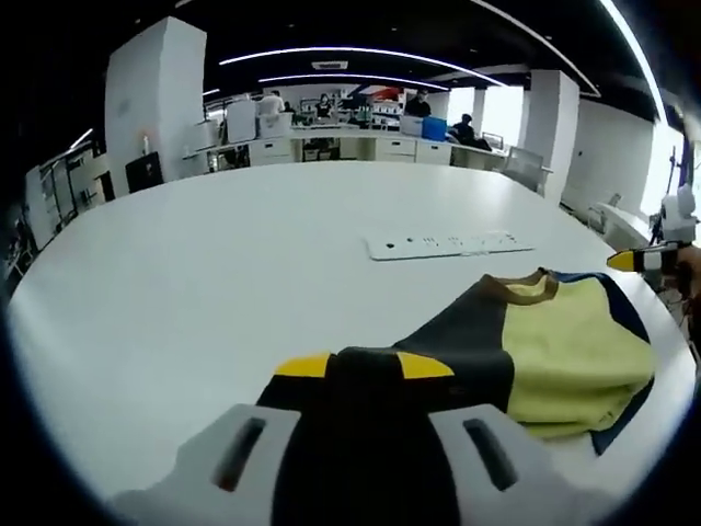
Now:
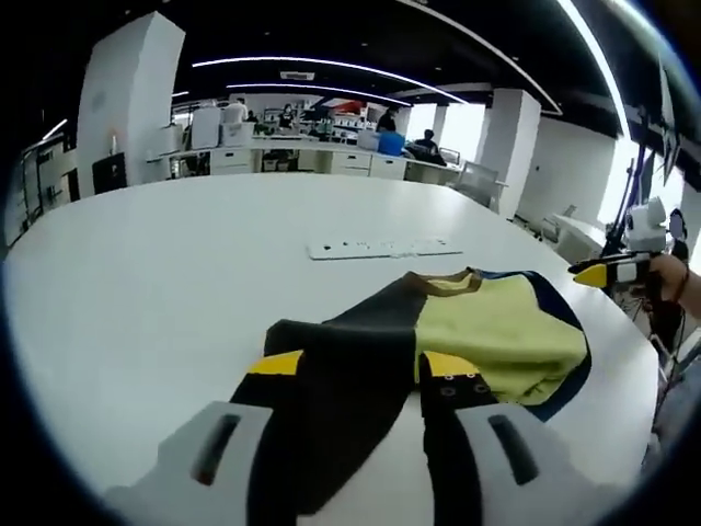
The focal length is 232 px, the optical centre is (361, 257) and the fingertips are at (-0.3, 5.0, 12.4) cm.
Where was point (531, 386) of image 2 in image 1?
[606, 412]
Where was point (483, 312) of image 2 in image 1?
[566, 325]
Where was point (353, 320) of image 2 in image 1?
[432, 340]
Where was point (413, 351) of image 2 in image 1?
[511, 379]
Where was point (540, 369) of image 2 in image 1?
[616, 392]
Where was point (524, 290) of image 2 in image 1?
[598, 296]
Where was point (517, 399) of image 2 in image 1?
[592, 426]
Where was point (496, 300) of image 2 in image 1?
[575, 309]
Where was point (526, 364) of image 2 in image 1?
[608, 388]
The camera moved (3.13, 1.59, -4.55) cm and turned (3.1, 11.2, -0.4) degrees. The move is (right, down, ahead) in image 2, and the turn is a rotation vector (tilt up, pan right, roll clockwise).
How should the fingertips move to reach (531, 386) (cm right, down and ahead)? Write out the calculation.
Same point in image 1: (606, 412)
Lens distortion: too large to triangulate
Depth ≈ 14.3 cm
Right of the camera ≈ 15.7 cm
Down from the camera ≈ 11.8 cm
From the fingertips = (right, down, depth) - fingertips = (15.7, 11.8, 14.3) - (-0.3, 5.0, 12.4) = (16.0, 6.8, 1.9) cm
If I closed now, would that point be between the fingertips? no
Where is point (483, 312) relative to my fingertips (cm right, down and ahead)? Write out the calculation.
Same point in image 1: (566, 325)
Lens distortion: too large to triangulate
Depth ≈ 22.8 cm
Right of the camera ≈ 13.7 cm
Down from the camera ≈ 6.1 cm
From the fingertips = (right, down, depth) - fingertips = (13.7, 6.1, 22.8) - (-0.3, 5.0, 12.4) = (14.0, 1.1, 10.4) cm
If I closed now, would that point be between the fingertips? no
